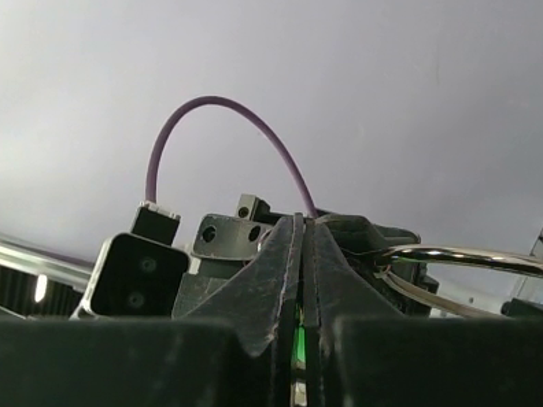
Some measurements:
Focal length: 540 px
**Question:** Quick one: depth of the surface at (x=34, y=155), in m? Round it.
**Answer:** It's about 0.77 metres away.

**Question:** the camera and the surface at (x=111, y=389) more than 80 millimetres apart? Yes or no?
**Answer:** No.

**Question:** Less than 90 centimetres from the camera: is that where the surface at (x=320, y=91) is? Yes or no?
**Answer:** Yes.

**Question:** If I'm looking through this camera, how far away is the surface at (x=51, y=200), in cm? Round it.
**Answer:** Somewhere near 79 centimetres.

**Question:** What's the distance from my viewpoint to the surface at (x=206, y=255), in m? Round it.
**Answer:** 0.25 metres or so.

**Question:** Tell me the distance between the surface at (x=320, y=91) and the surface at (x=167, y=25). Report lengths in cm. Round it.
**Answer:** It comes to 21 centimetres.

